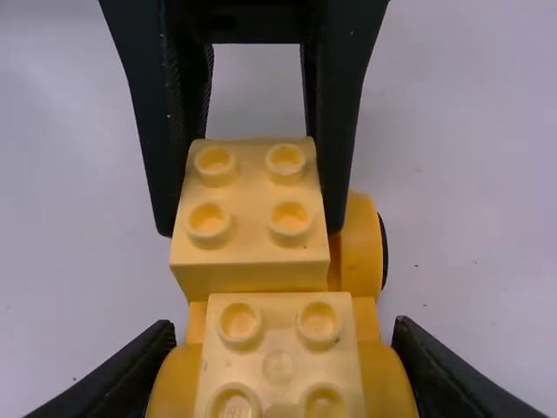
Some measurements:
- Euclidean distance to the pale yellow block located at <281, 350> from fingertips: 2.7 centimeters.
